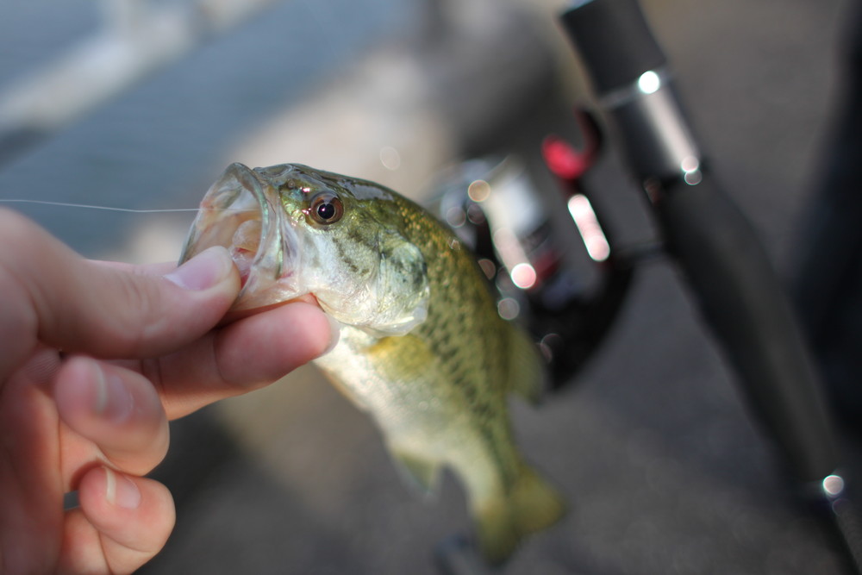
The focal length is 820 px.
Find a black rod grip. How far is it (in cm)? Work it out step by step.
Pixel: (751, 320)
Endpoints: (683, 183), (826, 475)
Apparent span = √((826 - 683)² + (475 - 183)²) = 325 px
True span ≈ 12.5 cm
Distance from the camera = focal length × true span / apparent span = 820 × 12.5 / 325 = 31.5 cm
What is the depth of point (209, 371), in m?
0.20
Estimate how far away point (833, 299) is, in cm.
42.2
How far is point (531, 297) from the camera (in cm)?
35.4
